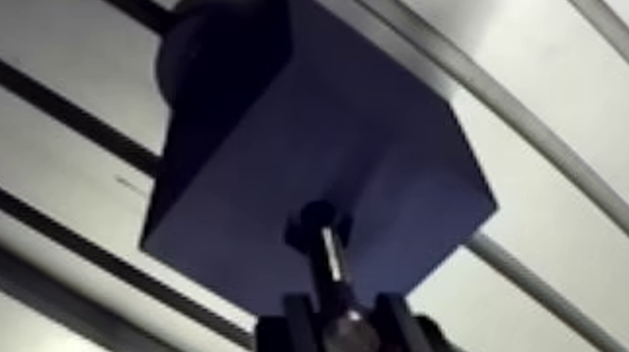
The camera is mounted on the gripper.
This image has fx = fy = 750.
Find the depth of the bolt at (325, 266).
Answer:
Roughly 18.8 centimeters
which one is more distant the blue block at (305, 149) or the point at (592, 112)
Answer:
The point at (592, 112)
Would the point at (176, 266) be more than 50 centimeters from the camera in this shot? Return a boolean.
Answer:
False
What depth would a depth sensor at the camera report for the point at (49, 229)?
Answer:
Roughly 29.4 centimeters
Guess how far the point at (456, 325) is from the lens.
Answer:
Roughly 32.2 centimeters
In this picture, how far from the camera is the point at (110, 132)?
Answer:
Roughly 27.4 centimeters
